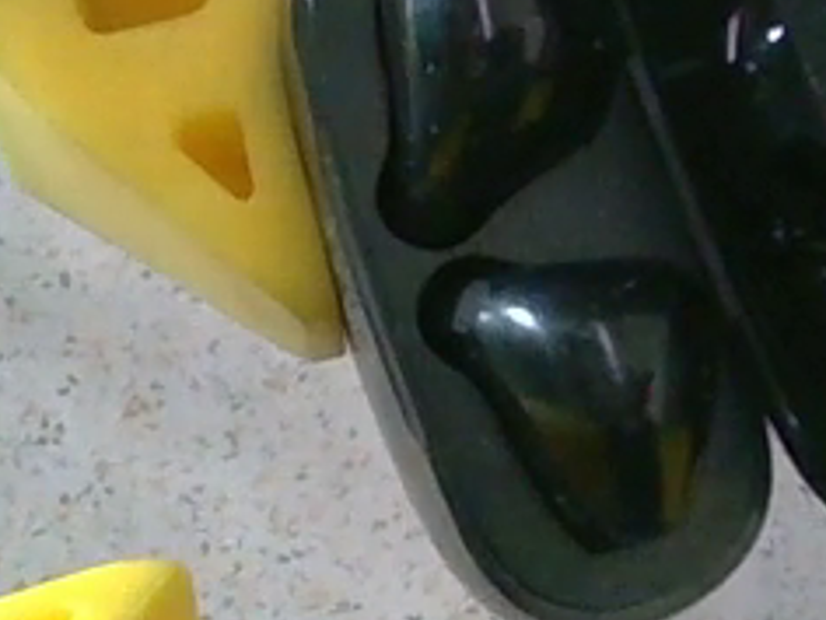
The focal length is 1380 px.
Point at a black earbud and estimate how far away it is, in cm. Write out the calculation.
Location: (596, 359)
Edge pixels: (532, 267), (691, 488)
Apparent size = √((691 - 532)² + (488 - 267)²) = 272 px
True size ≈ 1.6 cm
Depth = focal length × true size / apparent size = 1380 × 1.6 / 272 = 8.1 cm
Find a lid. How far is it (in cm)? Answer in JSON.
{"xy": [824, 68], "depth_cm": 7.4}
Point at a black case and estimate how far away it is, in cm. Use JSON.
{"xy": [799, 173], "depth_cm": 7.6}
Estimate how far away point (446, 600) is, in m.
0.339
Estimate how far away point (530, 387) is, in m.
0.079
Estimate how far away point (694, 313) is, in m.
0.081
